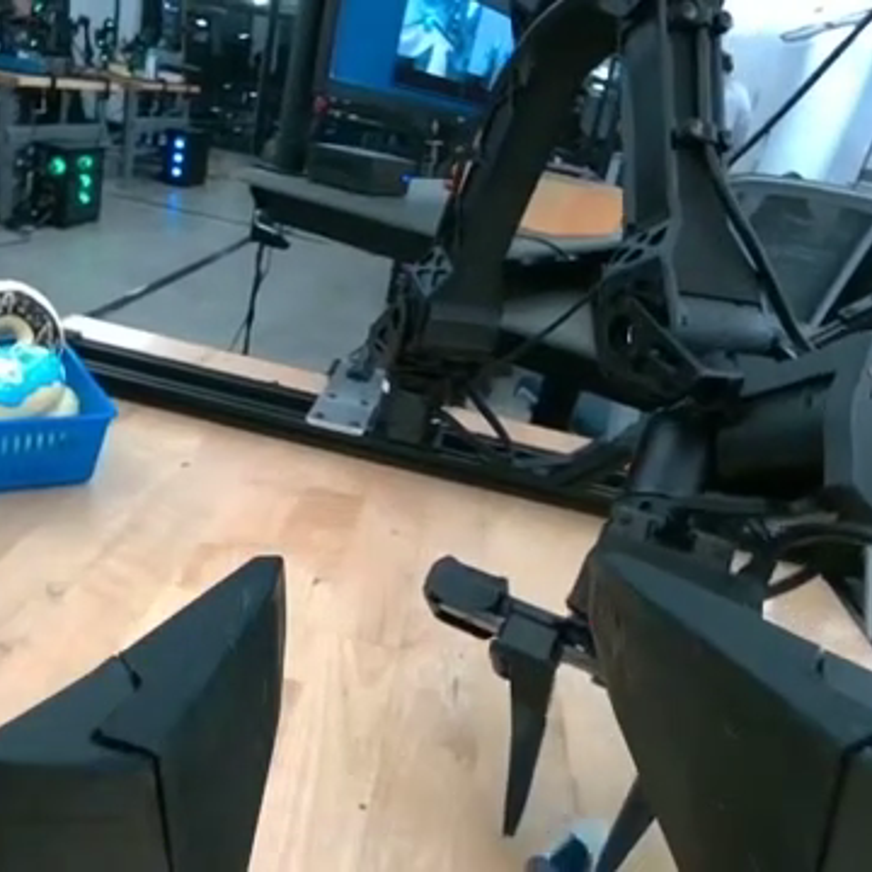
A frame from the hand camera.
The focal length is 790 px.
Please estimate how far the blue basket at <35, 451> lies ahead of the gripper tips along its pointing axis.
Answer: 36.8 centimetres.
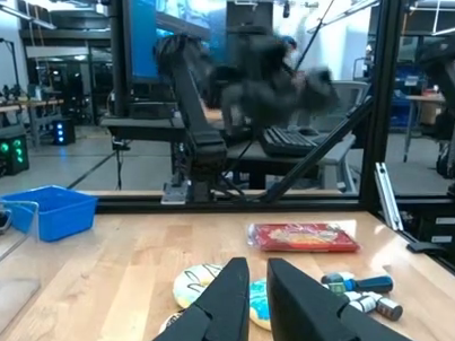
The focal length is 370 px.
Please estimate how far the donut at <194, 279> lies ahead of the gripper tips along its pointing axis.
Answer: 30.2 centimetres.
